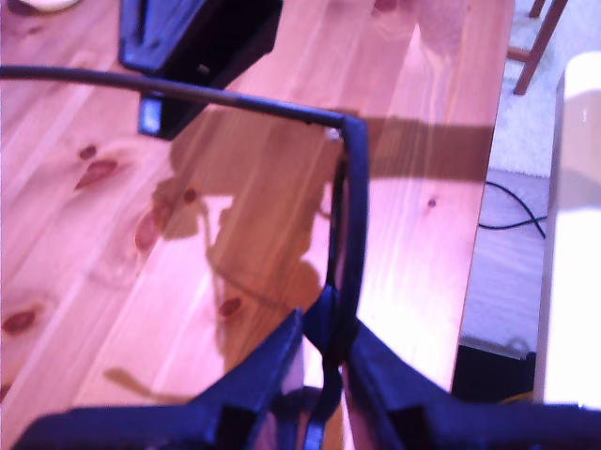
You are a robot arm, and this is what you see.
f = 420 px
Input: Give the depth of pixel (x=196, y=107) relative to the camera.
Output: 13.7 cm
Input: For pixel (x=563, y=363) and pixel (x=194, y=269), which is farther from the camera?
Output: pixel (x=194, y=269)
Input: Determine whether pixel (x=49, y=87) or pixel (x=294, y=401) is closer to the camera.
Output: pixel (x=294, y=401)
Input: How far is pixel (x=196, y=107) located from pixel (x=194, y=269)?
Output: 19.0 cm
